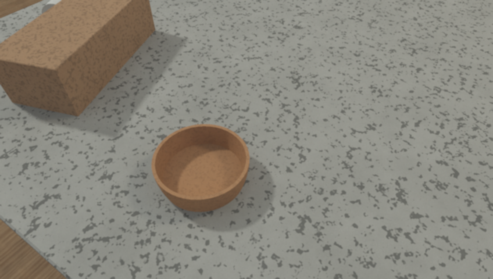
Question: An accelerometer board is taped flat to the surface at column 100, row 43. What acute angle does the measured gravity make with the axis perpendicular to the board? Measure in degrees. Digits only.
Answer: 90

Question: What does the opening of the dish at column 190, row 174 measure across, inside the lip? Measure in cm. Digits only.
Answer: 8.5

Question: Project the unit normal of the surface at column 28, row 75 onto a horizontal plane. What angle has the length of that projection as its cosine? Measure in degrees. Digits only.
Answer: 0

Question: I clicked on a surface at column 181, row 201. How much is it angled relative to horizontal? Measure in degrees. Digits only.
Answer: 84

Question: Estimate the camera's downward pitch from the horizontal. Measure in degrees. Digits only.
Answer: 47

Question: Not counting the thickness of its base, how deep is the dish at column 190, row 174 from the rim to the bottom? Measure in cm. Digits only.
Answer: 2.3

